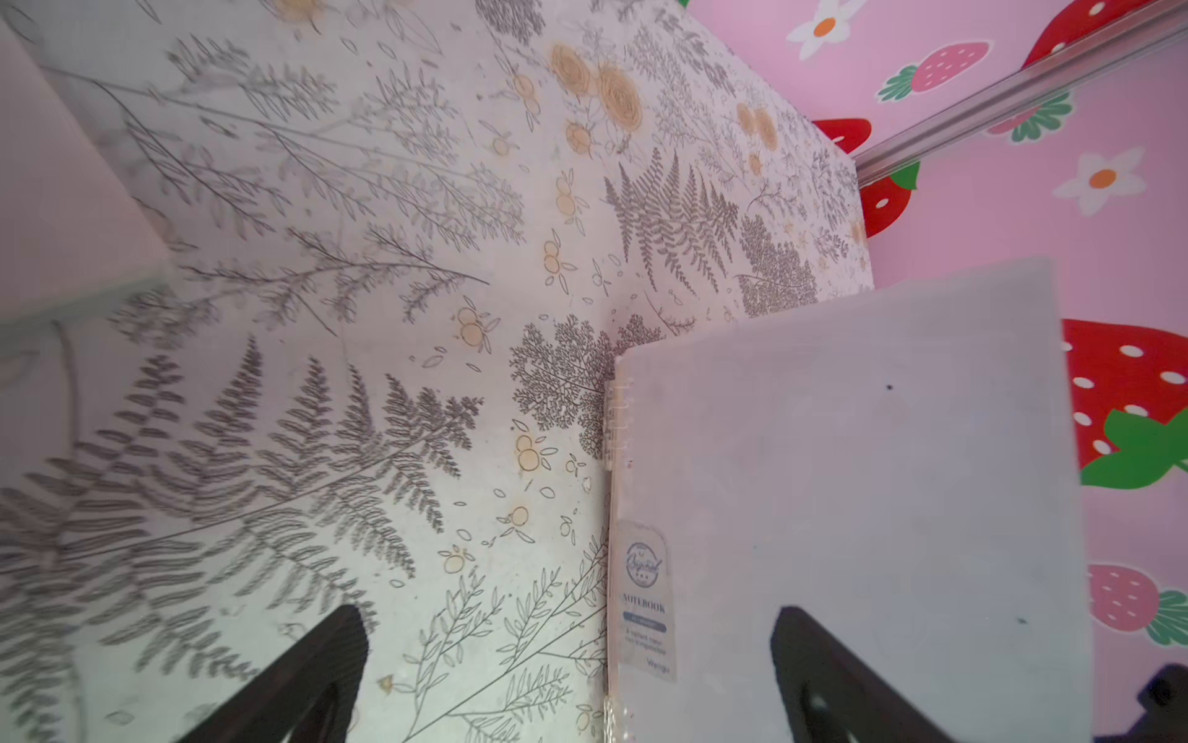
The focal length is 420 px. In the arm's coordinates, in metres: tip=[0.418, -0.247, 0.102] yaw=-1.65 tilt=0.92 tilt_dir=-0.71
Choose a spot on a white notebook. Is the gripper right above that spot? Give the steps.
White notebook: at (843, 455)
Going straight down, the gripper lands at: (444, 567)
Offset right in the image ≈ 0.090 m
Offset up in the image ≈ 0.037 m
Image right, in the arm's axes = (cos(yaw), sin(yaw)) = (cos(-1.65), sin(-1.65)) = (-0.079, -0.997)
Image up, in the arm's axes = (-sin(yaw), cos(yaw)) = (0.997, -0.079)
Move = offset right × image right + offset up × image up = 0.090 × (-0.079, -0.997) + 0.037 × (0.997, -0.079) = (0.030, -0.093) m
New position = tip + move = (0.418, -0.247) + (0.030, -0.093) = (0.448, -0.340) m
Distance to move = √(0.030² + (-0.093)²) = 0.098 m
Lined up (within 0.02 m)? 0.098 ≥ 0.02, so no
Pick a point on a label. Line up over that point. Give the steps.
Label: at (645, 568)
Going straight down, the gripper lands at: (444, 567)
Offset right in the image ≈ 0.079 m
Offset up in the image ≈ -0.005 m
Image right, in the arm's axes = (cos(yaw), sin(yaw)) = (cos(-1.65), sin(-1.65)) = (-0.079, -0.997)
Image up, in the arm's axes = (-sin(yaw), cos(yaw)) = (0.997, -0.079)
Move = offset right × image right + offset up × image up = 0.079 × (-0.079, -0.997) + (-0.005) × (0.997, -0.079) = (-0.011, -0.078) m
New position = tip + move = (0.418, -0.247) + (-0.011, -0.078) = (0.407, -0.325) m
Distance to move = √((-0.011)² + (-0.078)²) = 0.079 m
Lined up before the move (within 0.02 m)? 0.079 ≥ 0.02, so no
